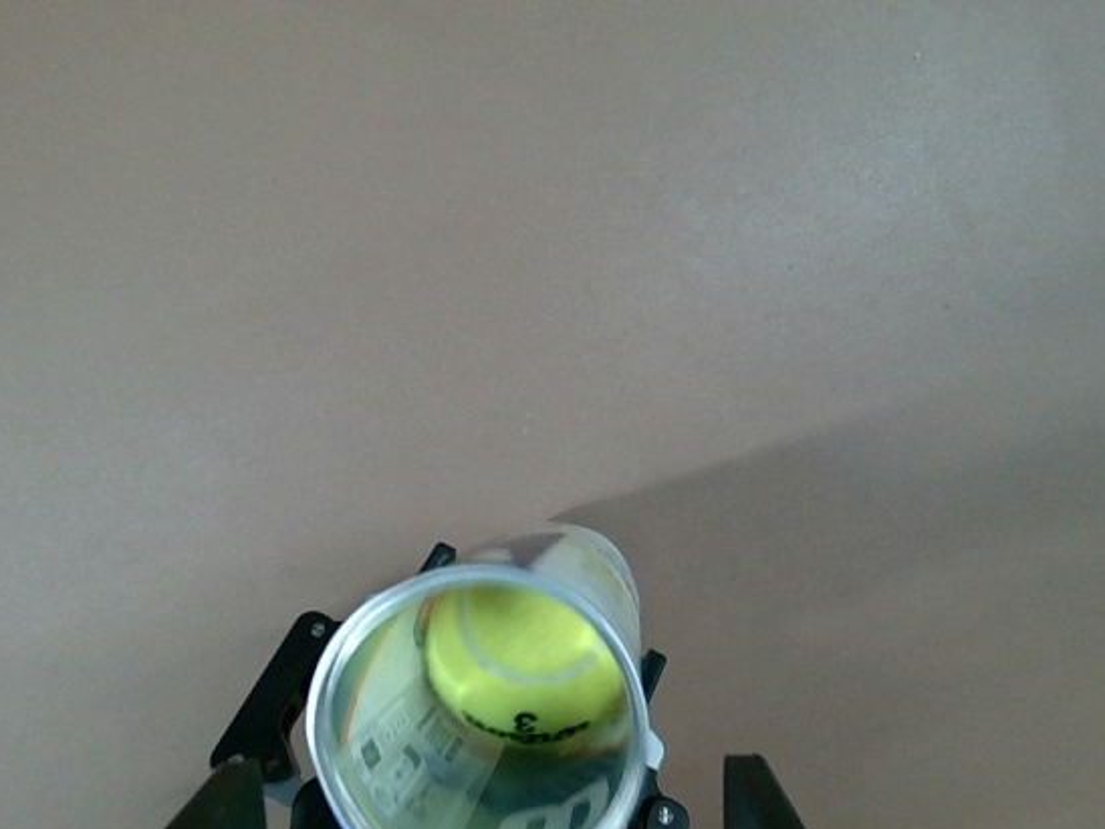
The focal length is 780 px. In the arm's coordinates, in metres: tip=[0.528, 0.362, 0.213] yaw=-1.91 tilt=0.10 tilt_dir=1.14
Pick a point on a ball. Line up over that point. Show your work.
Ball: pixel (523, 666)
Spot straight below the gripper: (522, 691)
Offset right in the picture ≈ 0.000 m
Offset up in the picture ≈ 0.006 m
Picture right, in the arm's axes = (cos(yaw), sin(yaw)) = (cos(-1.91), sin(-1.91)) = (-0.333, -0.943)
Picture up, in the arm's axes = (-sin(yaw), cos(yaw)) = (0.943, -0.333)
Move = offset right × picture right + offset up × picture up = 0.000 × (-0.333, -0.943) + 0.006 × (0.943, -0.333) = (0.006, -0.002) m
Target = tip + move = (0.528, 0.362) + (0.006, -0.002) = (0.534, 0.360) m
Distance to move = √(0.006² + (-0.002)²) = 0.006 m
Lined up to begin with (within 0.02 m)? 0.006 < 0.02, so yes
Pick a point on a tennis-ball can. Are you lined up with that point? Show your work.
Tennis-ball can: pixel (476, 717)
Spot straight below the gripper: (522, 691)
Offset right in the picture ≈ -0.013 m
Offset up in the picture ≈ -0.007 m
Picture right, in the arm's axes = (cos(yaw), sin(yaw)) = (cos(-1.91), sin(-1.91)) = (-0.333, -0.943)
Picture up, in the arm's axes = (-sin(yaw), cos(yaw)) = (0.943, -0.333)
Move = offset right × picture right + offset up × picture up = -0.013 × (-0.333, -0.943) + (-0.007) × (0.943, -0.333) = (-0.002, 0.015) m
Target = tip + move = (0.528, 0.362) + (-0.002, 0.015) = (0.526, 0.377) m
Distance to move = √((-0.002)² + 0.015²) = 0.015 m
Lined up (within 0.02 m)? 0.015 < 0.02, so yes
